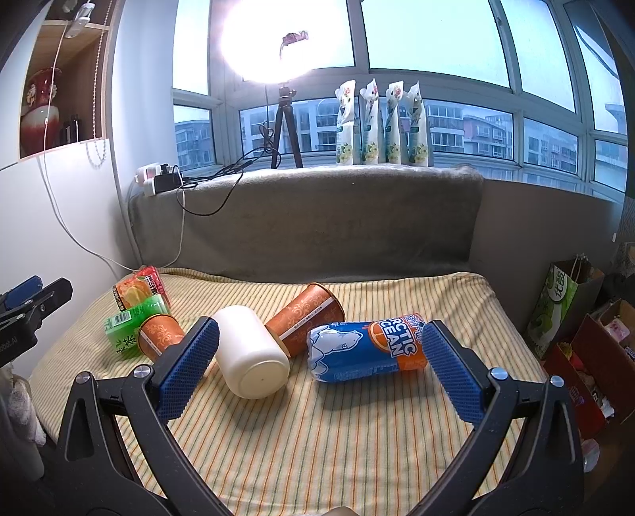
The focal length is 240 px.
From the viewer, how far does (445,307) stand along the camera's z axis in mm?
332

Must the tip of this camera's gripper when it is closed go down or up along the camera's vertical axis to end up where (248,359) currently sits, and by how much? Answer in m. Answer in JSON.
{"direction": "down", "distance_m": 0.065}

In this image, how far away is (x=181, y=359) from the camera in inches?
2.66

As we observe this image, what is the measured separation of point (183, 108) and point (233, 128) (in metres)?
0.328

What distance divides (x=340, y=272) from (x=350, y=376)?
0.279m

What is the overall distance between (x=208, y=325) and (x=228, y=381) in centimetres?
15.0

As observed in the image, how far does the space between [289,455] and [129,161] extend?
0.792 m

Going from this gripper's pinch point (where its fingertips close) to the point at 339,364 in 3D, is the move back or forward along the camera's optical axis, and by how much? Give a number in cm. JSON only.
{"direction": "forward", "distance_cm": 9.0}

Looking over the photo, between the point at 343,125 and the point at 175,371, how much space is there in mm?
607

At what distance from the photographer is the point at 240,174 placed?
0.483 m

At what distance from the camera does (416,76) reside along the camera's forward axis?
920 mm

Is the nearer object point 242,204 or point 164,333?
point 164,333

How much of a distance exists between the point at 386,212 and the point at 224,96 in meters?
1.129

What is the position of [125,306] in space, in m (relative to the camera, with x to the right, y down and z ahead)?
(-0.324, 0.093, 0.306)

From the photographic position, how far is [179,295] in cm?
43.1

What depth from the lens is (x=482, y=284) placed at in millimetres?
367

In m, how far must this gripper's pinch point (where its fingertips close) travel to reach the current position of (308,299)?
0.169

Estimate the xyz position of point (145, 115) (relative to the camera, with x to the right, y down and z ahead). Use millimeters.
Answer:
(-562, -441, 553)

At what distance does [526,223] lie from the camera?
1.296 feet

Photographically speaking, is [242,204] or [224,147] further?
[224,147]

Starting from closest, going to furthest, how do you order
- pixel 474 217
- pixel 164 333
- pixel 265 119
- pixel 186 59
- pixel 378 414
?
pixel 378 414
pixel 164 333
pixel 474 217
pixel 186 59
pixel 265 119

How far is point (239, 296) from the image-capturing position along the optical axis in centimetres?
42.4

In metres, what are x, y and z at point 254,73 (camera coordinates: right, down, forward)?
(-0.151, -0.418, 0.451)

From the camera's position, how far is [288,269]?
0.500 metres

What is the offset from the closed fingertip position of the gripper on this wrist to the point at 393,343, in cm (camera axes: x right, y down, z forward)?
(7.3, 5.5, 9.3)

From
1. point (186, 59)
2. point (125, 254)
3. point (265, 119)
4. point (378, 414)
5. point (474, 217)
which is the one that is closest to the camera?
point (378, 414)
